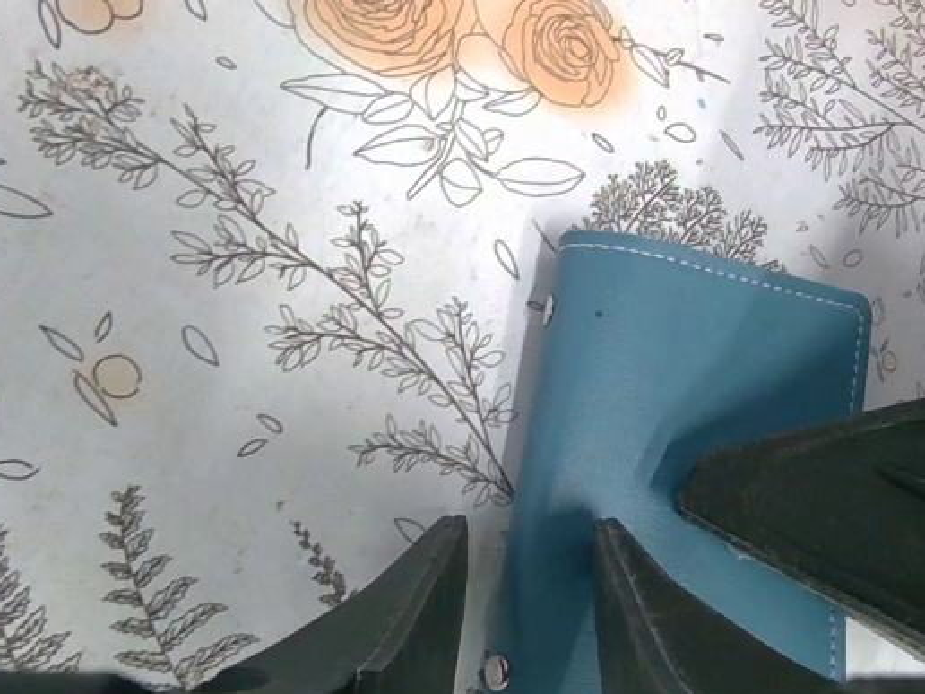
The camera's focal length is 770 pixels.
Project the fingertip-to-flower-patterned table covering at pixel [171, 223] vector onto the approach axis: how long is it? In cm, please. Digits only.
3.3

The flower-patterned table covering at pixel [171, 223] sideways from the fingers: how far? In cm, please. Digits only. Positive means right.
-6.2

